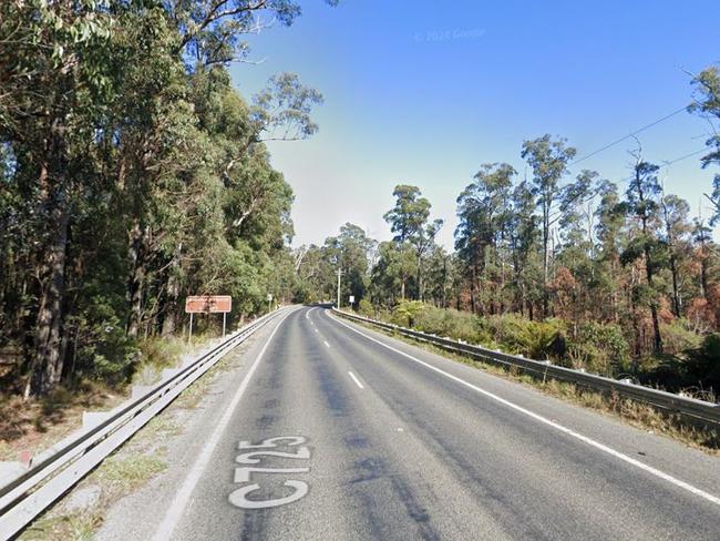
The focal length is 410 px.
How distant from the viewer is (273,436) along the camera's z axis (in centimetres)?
635

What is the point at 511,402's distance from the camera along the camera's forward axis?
8680mm

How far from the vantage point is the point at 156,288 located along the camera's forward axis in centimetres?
2156

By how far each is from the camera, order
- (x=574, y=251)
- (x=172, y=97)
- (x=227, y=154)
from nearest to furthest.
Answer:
(x=172, y=97)
(x=227, y=154)
(x=574, y=251)

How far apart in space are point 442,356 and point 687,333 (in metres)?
16.2

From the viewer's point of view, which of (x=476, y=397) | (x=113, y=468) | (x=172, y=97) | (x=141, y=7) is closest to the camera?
(x=113, y=468)

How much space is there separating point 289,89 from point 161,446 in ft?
61.7

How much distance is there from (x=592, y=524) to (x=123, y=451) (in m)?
5.60

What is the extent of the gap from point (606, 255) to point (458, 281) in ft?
100

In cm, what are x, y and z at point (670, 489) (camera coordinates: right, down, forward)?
(341, 240, 454)

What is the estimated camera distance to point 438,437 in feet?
20.7

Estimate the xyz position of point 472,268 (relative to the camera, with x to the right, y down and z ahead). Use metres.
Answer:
(14.89, -0.22, 54.91)

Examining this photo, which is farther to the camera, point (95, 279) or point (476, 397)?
point (95, 279)

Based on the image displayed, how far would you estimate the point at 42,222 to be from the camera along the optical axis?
9477 millimetres

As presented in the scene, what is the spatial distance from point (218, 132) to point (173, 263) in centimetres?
701

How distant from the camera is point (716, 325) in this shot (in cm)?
3944

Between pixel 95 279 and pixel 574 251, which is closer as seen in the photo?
pixel 95 279

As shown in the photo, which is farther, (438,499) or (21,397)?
(21,397)

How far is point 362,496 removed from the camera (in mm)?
4359

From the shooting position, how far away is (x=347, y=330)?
29859mm

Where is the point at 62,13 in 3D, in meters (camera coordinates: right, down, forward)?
(-4.25, -3.66, 5.92)

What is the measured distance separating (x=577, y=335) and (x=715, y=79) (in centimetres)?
1467

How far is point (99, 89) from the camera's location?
19.5 ft
